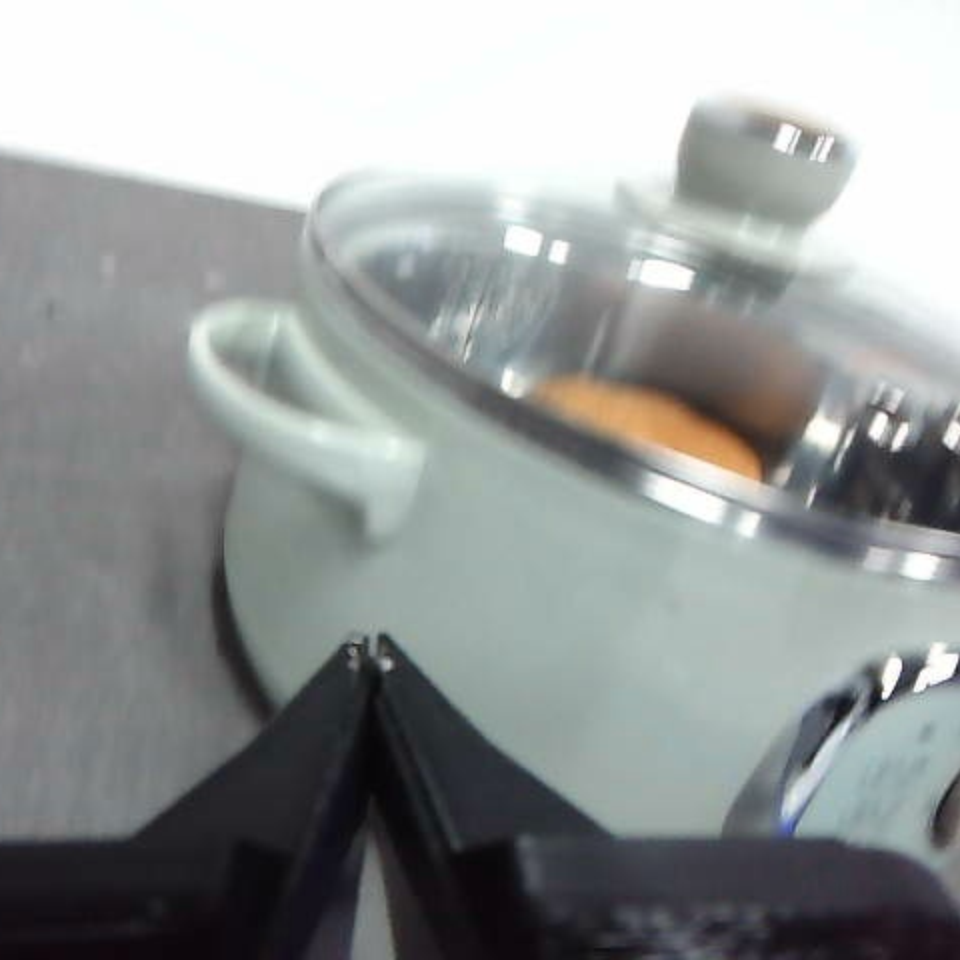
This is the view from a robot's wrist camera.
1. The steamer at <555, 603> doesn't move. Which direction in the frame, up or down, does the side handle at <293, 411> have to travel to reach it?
down
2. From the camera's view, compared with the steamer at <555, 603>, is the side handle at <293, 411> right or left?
left
